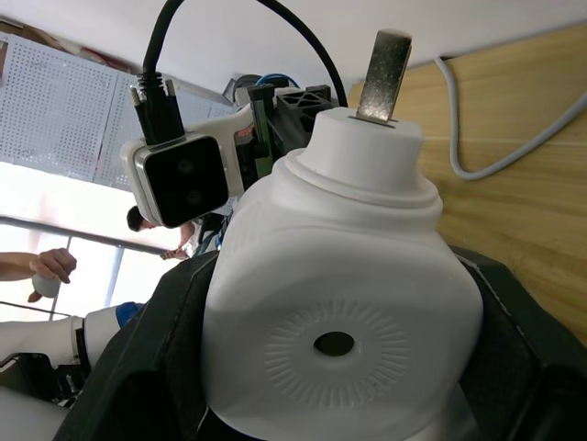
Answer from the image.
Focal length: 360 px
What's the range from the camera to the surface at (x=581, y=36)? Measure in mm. 288 millimeters.
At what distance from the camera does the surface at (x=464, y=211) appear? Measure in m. 0.361 meters.
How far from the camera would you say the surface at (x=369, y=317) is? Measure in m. 0.071 meters.
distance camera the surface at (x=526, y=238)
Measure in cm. 29.2 centimeters.
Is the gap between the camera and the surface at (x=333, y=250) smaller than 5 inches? Yes.
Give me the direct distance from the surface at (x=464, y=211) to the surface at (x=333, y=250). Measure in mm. 340 millimeters.
